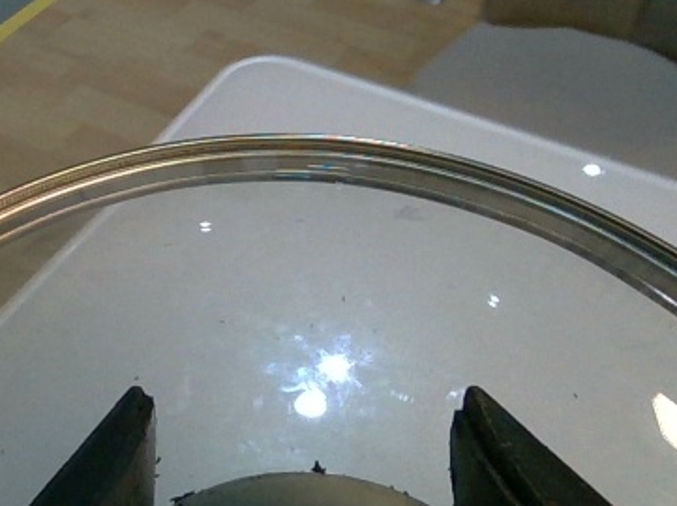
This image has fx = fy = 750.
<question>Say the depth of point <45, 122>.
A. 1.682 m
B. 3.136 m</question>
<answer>A. 1.682 m</answer>
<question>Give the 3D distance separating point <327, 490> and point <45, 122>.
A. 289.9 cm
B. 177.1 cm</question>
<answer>B. 177.1 cm</answer>
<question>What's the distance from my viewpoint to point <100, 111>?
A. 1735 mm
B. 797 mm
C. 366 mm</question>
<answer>A. 1735 mm</answer>
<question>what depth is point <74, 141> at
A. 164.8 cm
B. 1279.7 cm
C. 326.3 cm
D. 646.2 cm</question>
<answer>A. 164.8 cm</answer>
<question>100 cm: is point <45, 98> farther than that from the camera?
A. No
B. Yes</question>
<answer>B. Yes</answer>
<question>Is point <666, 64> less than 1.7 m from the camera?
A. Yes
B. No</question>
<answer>A. Yes</answer>
